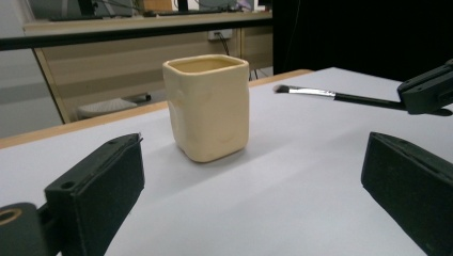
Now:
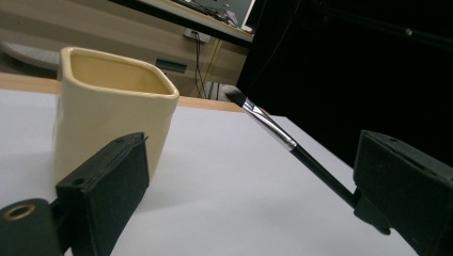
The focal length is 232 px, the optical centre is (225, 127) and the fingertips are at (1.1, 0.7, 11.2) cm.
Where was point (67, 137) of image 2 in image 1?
[191, 114]
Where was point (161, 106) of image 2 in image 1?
[241, 72]
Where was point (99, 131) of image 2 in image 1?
[209, 104]
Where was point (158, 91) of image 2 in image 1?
[233, 65]
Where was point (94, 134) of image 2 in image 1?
[207, 107]
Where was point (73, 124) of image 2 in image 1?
[193, 103]
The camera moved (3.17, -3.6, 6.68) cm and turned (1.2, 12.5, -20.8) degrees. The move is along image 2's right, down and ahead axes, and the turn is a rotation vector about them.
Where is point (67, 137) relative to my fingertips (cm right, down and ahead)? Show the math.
In image 1: (191, 114)
Lens distortion: small
With the camera's turn undone = (191, 114) rotated by (-1.2, -12.5, 20.8) degrees = (144, 97)
Disparity in x = 144 − 67 = 77 px
Pixels from centre = 144 − 225 = -81 px
Depth = (focal length × move right − pixels from centre × move ahead) ÷ disparity = (232 × 3.17 − (-81) × 6.68) ÷ 77 = (735.44 − (-541.08)) ÷ 77 = 1276.52 ÷ 77 = 16.6 cm
Right of the camera = (x − centre x) × depth ÷ focal length = (67 − 225) × 16.6 ÷ 232 = -11.3 cm
Down from the camera = (y − centre y) × depth ÷ focal length = (137 − 127) × 16.6 ÷ 232 = 0.7 cm
Offset = (right, down, depth) − fingertips = (-11.3, 0.7, 16.6) − (1.1, 0.7, 11.2) = (-12.4, 0.0, 5.4) cm
Between the fingers? no
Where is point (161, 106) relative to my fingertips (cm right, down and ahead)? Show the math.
In image 1: (241, 72)
Lens distortion: small
With the camera's turn undone = (241, 72) rotated by (-1.2, -12.5, 20.8) degrees = (209, 77)
Disparity in x = 209 − 161 = 48 px
Pixels from centre = 209 − 225 = -16 px
Depth = (focal length × move right − pixels from centre × move ahead) ÷ disparity = (232 × 3.17 − (-16) × 6.68) ÷ 48 = (735.44 − (-106.88)) ÷ 48 = 842.32 ÷ 48 = 17.5 cm
Right of the camera = (x − centre x) × depth ÷ focal length = (161 − 225) × 17.5 ÷ 232 = -4.8 cm
Down from the camera = (y − centre y) × depth ÷ focal length = (106 − 127) × 17.5 ÷ 232 = -1.6 cm
Offset = (right, down, depth) − fingertips = (-4.8, -1.6, 17.5) − (1.1, 0.7, 11.2) = (-5.9, -2.3, 6.3) cm
Between the fingers? no
